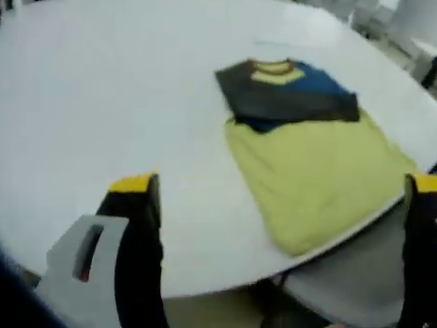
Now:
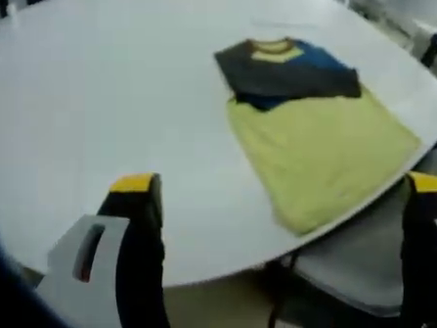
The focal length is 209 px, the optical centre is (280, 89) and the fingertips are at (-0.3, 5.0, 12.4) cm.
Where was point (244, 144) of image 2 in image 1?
[241, 166]
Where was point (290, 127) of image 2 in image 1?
[288, 151]
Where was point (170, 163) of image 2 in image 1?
[167, 175]
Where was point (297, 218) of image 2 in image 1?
[290, 240]
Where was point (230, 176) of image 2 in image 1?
[225, 196]
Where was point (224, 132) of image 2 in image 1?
[221, 153]
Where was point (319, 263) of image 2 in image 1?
[310, 285]
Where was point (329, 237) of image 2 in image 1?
[321, 260]
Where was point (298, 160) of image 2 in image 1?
[294, 183]
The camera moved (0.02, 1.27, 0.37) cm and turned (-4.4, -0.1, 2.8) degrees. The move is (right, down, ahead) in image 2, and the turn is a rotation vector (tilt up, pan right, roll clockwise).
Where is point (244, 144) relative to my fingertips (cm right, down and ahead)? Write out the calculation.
Same point in image 1: (241, 166)
Lens distortion: small
Corrected for the turn = (241, 166) rotated by (4.4, 0.1, -2.8) degrees = (246, 150)
Disparity in y = 150 − 144 = 6 px, too small to triangulate
Depth by eye ≈ 30.1 cm
Right of the camera ≈ -5.4 cm
Down from the camera ≈ 8.2 cm
From the fingertips = (right, down, depth) − fingertips = (-5.4, 8.2, 30.1) − (-0.3, 5.0, 12.4) = (-5.1, 3.2, 17.7) cm
Between the fingers? no
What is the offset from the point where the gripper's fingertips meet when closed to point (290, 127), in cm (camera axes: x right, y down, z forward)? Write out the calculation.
Same point in image 1: (288, 151)
Lens distortion: small
Corrected for the turn = (288, 151) rotated by (4.4, 0.1, -2.8) degrees = (291, 133)
Disparity in y = 133 − 127 = 6 px, too small to triangulate
Depth by eye ≈ 35.1 cm
Right of the camera = (x − centre x) × depth / focal length = (290 − 280) × 35.1 / 209 = 1.7 cm
Down from the camera = (y − centre y) × depth / focal length = (127 − 89) × 35.1 / 209 = 6.4 cm
From the fingertips = (right, down, depth) − fingertips = (1.7, 6.4, 35.1) − (-0.3, 5.0, 12.4) = (2.0, 1.4, 22.7) cm
Between the fingers? no
